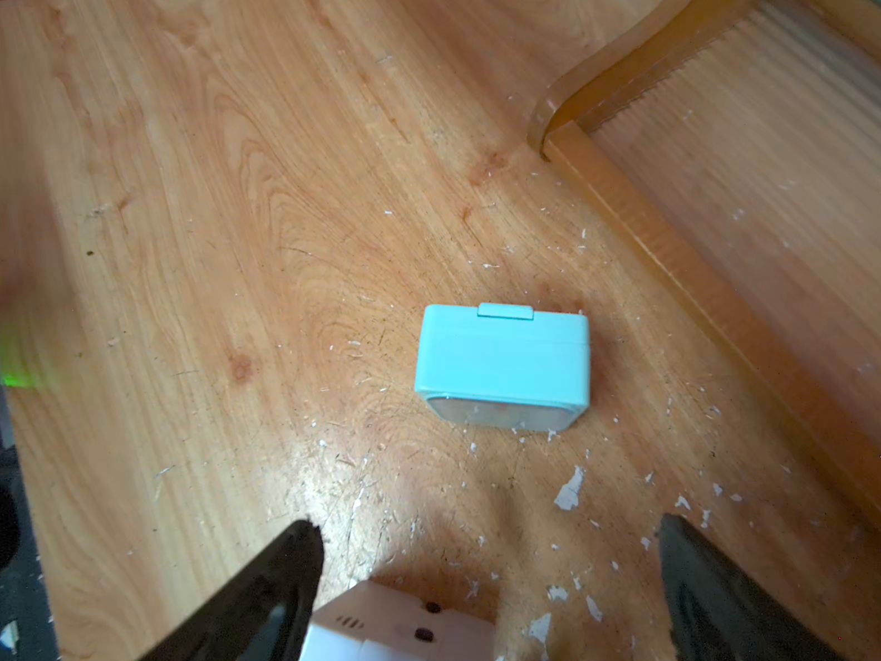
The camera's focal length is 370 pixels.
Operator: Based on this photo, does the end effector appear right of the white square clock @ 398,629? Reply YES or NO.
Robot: YES
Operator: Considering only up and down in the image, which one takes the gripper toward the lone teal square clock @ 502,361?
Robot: up
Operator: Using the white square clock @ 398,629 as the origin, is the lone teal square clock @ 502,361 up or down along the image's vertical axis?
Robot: up
